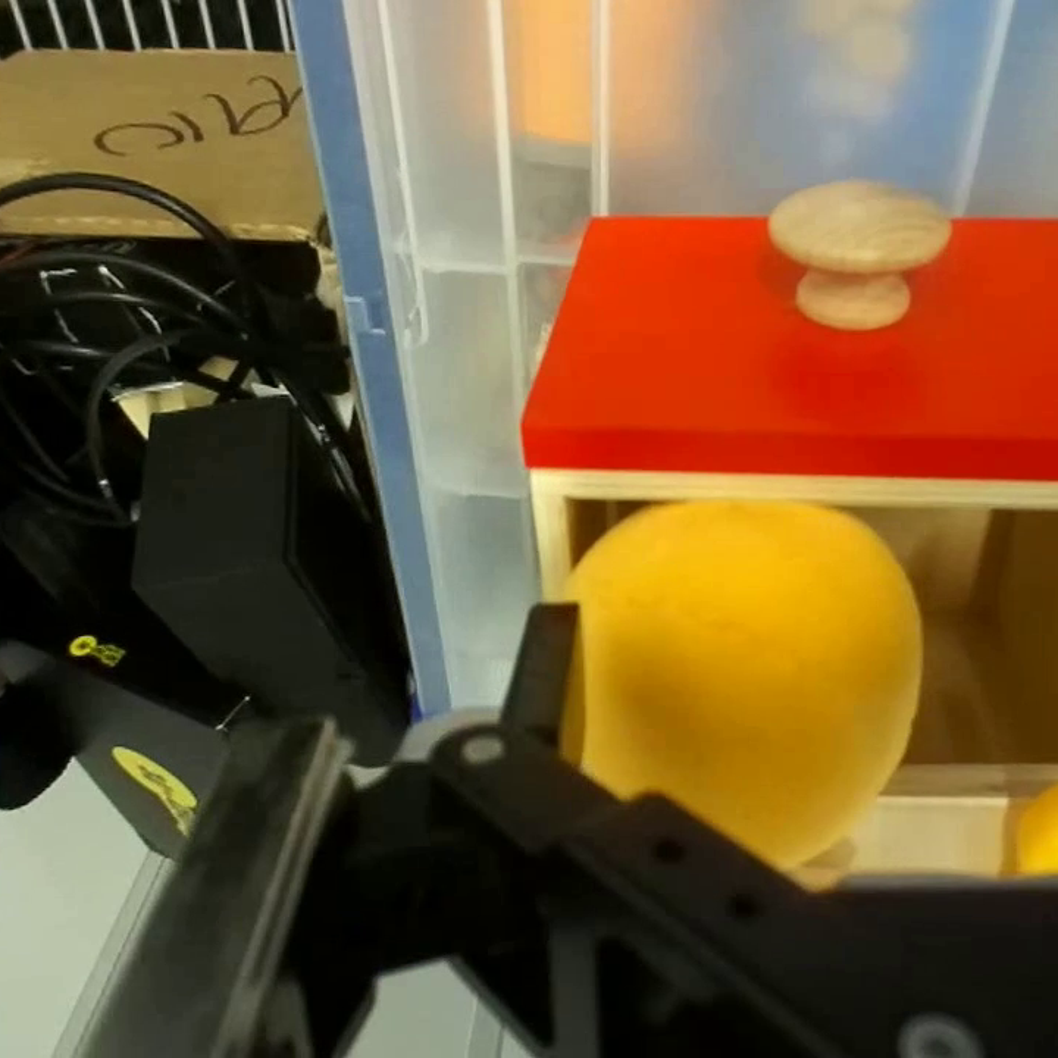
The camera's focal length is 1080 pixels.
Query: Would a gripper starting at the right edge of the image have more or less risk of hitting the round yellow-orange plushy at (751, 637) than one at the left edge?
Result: more
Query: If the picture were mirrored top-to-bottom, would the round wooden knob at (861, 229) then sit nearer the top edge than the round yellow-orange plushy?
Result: no
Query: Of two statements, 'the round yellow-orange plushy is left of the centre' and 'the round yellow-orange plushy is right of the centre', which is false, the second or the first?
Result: the first
